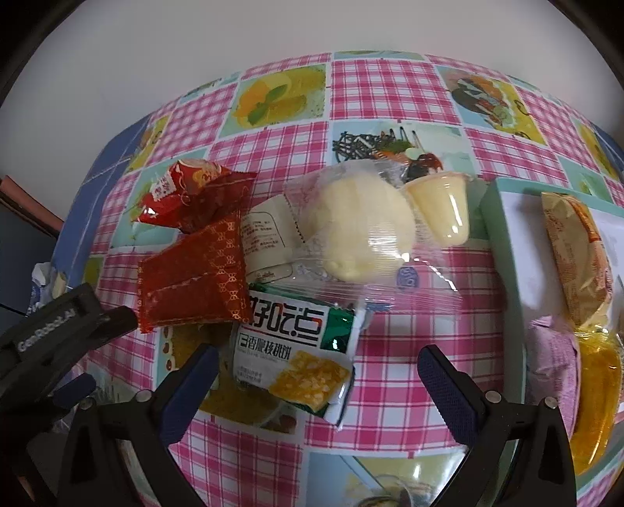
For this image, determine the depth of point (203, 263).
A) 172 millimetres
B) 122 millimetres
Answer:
B
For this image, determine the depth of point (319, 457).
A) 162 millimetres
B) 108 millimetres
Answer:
B
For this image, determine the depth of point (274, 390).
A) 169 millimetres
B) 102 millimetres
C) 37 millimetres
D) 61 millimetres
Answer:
B
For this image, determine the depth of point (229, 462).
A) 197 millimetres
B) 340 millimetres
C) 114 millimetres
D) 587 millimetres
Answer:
C
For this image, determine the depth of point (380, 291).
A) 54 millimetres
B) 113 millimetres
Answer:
B
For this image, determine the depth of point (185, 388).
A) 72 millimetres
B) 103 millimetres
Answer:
A
